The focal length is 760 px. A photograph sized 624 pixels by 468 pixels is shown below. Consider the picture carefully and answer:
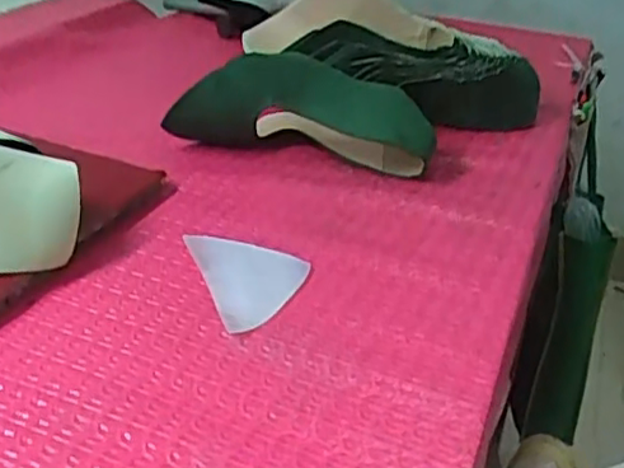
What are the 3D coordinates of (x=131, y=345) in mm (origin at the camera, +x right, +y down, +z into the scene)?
(-121, 75, 512)

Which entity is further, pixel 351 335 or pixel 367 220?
pixel 367 220

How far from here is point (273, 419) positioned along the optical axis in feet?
1.501

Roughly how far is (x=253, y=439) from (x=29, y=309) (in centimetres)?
20.8

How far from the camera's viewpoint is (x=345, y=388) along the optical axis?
0.481 metres

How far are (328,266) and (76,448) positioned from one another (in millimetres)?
238

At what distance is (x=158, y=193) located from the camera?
68.8 cm

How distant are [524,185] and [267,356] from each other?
34.5 centimetres

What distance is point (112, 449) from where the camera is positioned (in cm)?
43.0

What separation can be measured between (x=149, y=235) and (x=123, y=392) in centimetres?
20.0

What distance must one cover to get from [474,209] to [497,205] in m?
0.024

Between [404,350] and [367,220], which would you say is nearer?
[404,350]

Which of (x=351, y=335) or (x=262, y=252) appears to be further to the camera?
(x=262, y=252)

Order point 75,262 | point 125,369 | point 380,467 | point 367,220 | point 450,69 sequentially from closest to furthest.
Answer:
point 380,467
point 125,369
point 75,262
point 367,220
point 450,69

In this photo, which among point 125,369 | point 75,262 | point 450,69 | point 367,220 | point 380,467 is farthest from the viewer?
point 450,69

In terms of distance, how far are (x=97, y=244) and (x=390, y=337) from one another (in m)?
0.251

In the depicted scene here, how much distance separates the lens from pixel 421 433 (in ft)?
1.481

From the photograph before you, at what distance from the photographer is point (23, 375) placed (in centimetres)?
48.3

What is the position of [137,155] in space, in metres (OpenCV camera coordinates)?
(-0.177, -0.080, 0.778)

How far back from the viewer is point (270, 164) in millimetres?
735

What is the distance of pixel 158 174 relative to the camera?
0.691 meters

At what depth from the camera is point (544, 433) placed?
1.225 meters

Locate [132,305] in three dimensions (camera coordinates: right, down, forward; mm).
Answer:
(-130, 52, 554)
